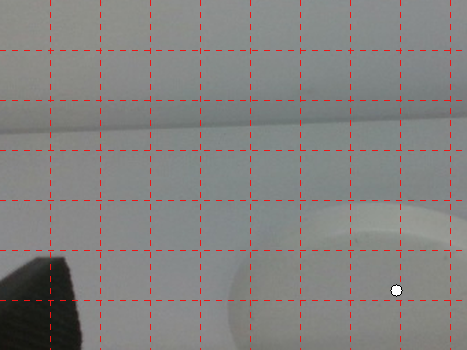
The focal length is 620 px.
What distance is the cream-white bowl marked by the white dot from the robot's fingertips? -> approx. 27.1 centimeters
